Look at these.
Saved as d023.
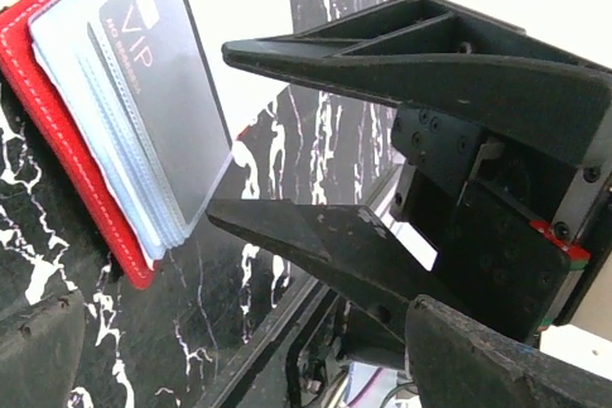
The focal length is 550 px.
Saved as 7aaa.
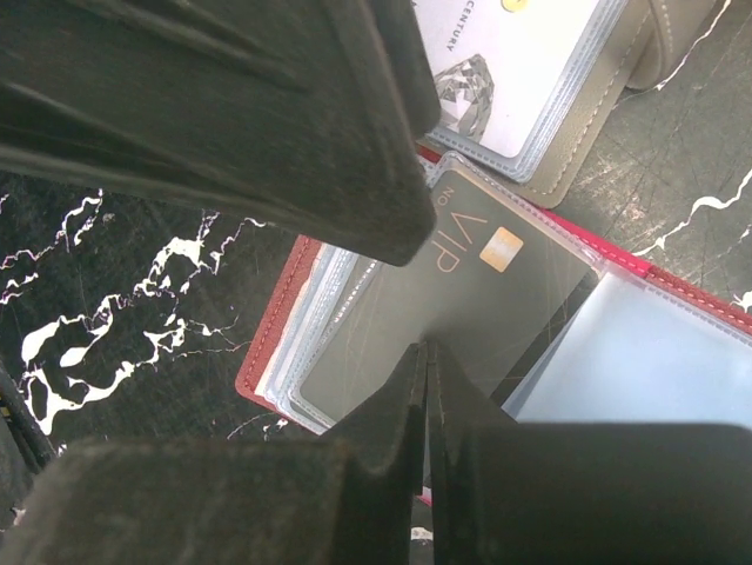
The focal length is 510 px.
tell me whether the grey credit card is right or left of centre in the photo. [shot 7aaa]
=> right
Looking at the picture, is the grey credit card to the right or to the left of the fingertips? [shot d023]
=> left
